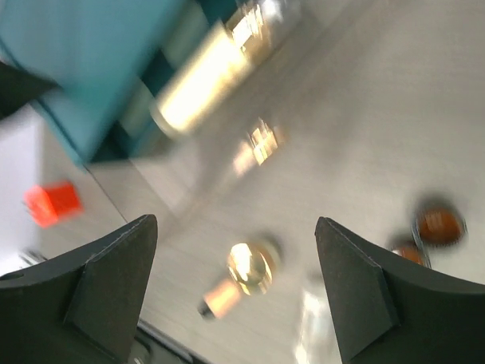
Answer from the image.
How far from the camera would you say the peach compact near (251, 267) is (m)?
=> 0.376
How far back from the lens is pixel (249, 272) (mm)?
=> 377
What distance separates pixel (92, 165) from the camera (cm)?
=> 34.4
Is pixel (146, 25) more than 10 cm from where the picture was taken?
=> Yes
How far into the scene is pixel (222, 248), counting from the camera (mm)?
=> 451
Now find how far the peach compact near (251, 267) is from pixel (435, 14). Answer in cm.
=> 32.5
